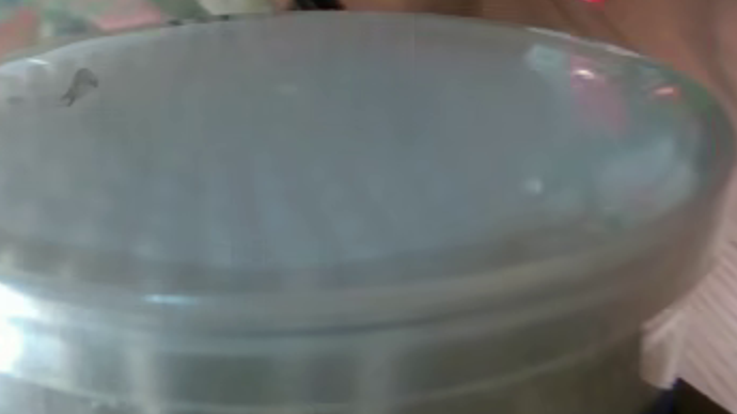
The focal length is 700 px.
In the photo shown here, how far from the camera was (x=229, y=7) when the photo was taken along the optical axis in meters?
1.041

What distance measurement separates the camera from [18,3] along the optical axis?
2.955 feet

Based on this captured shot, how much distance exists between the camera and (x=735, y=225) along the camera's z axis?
12.62 inches

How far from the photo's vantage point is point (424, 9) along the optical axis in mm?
504

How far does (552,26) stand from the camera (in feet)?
1.322

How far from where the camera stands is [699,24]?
12.93 inches

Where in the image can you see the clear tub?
(298, 233)
